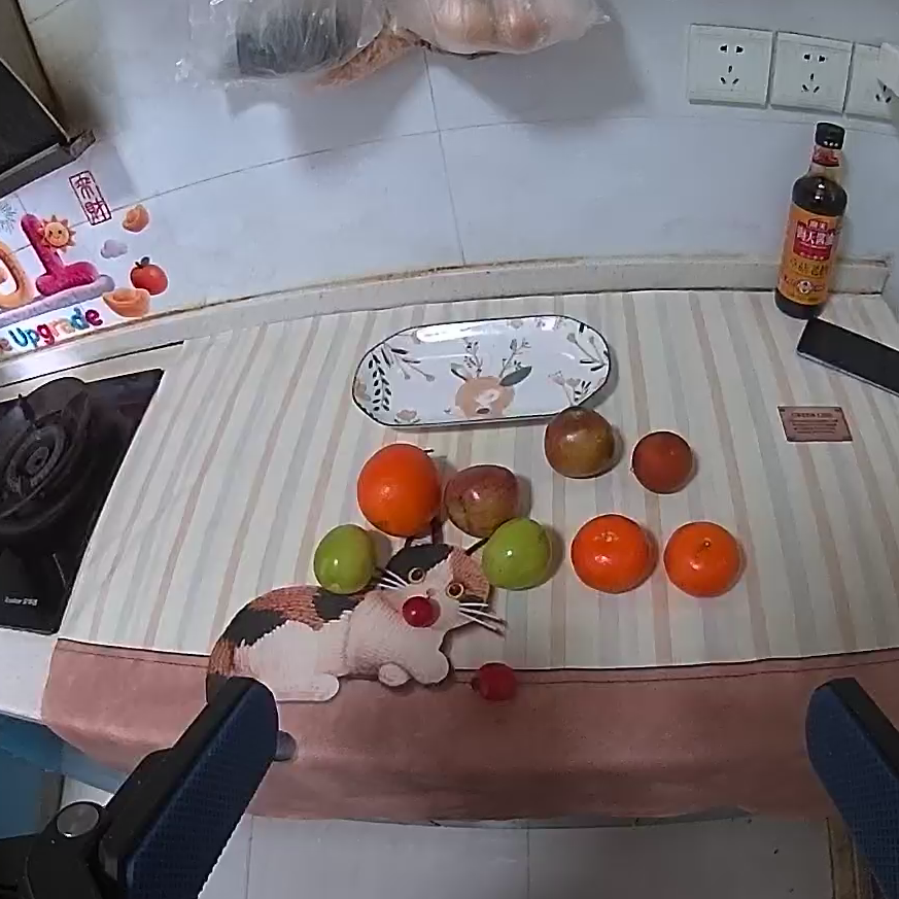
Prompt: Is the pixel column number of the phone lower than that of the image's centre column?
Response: No.

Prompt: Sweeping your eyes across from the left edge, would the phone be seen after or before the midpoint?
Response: After.

